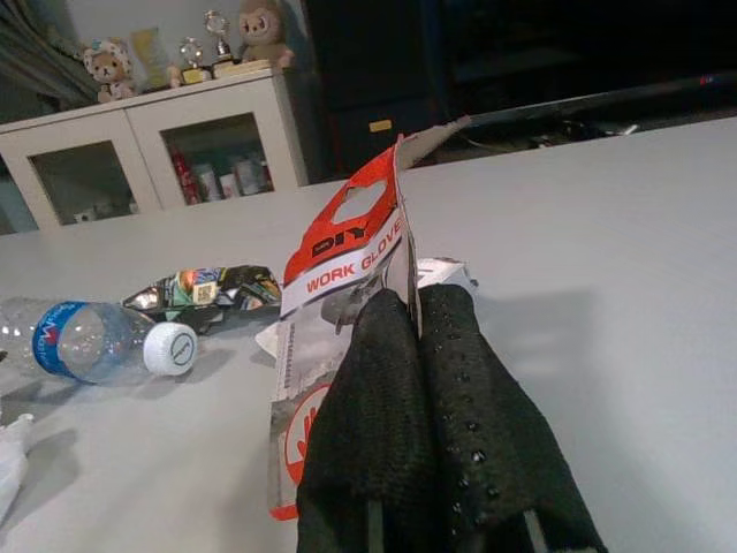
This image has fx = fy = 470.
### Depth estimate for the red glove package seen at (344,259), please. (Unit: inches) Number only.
5.8

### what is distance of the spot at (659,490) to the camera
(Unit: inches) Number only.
6.2

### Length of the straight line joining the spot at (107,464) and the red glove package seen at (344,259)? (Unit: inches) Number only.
6.5

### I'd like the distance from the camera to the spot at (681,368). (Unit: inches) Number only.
8.1

